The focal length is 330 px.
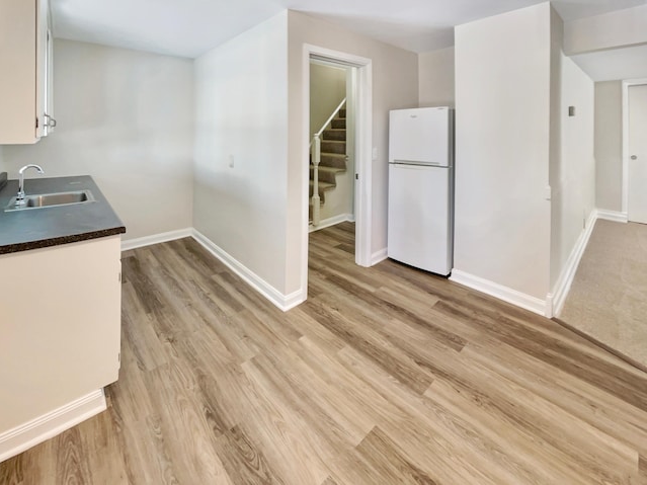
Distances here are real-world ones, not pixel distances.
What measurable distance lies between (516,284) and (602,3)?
206cm

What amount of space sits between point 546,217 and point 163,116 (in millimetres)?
4209

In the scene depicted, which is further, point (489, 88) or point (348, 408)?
point (489, 88)

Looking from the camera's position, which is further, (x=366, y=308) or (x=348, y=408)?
(x=366, y=308)

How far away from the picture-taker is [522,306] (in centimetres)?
271

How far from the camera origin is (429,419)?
5.40 ft

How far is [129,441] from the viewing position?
59.3 inches

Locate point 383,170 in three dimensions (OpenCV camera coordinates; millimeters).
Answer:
(649, -781, 3579)

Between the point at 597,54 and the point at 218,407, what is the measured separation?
13.4 ft

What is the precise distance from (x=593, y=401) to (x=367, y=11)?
2.90 metres

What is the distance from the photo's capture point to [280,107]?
2.55m

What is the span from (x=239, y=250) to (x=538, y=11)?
3.11 meters

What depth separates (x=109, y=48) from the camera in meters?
3.59

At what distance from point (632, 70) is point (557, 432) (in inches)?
187

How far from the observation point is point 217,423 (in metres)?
1.61

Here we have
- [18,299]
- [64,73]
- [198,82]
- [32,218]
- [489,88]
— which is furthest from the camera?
[198,82]

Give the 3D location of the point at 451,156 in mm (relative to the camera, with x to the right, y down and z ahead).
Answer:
(1200, -810, 3101)

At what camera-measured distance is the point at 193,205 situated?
4478mm

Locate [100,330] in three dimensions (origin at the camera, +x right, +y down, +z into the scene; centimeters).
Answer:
(-108, 43, 160)

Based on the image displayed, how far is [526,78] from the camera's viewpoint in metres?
2.43

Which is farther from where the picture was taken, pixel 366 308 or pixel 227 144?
pixel 227 144

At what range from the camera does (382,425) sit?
1608 millimetres

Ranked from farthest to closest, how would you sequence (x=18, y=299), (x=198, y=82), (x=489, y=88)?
(x=198, y=82) → (x=489, y=88) → (x=18, y=299)
